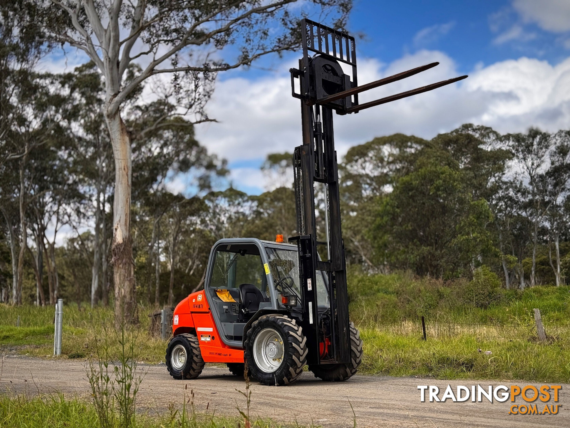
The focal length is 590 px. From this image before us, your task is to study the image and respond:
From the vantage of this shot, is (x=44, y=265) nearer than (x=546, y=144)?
No

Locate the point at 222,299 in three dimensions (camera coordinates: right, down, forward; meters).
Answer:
(-0.97, 1.32, 9.15)

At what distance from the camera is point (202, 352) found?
9.01 meters

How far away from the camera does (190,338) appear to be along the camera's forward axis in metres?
9.16

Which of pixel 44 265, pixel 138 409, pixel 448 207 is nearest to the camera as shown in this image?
pixel 138 409

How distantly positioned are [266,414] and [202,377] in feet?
13.9

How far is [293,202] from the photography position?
43.2 metres

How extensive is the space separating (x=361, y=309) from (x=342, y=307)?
1160 cm

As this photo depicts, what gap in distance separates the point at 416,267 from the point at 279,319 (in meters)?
24.5

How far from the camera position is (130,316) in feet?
60.0

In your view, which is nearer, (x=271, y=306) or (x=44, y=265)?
(x=271, y=306)

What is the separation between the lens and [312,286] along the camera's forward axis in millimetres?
8047

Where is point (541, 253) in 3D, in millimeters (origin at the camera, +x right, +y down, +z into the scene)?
(19353, 2985, 44594)

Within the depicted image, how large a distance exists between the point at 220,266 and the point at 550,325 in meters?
8.19

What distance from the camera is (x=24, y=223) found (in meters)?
33.8

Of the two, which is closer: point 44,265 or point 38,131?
point 38,131

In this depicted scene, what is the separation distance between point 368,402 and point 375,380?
239cm

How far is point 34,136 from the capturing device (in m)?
34.6

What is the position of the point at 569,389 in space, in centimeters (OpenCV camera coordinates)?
(334, 205, 693)

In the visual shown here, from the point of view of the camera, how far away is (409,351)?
10.1 metres

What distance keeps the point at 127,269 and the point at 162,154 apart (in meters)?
19.4

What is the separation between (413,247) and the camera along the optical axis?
31.1m

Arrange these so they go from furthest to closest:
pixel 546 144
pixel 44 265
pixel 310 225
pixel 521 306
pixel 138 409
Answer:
pixel 44 265 → pixel 546 144 → pixel 521 306 → pixel 310 225 → pixel 138 409
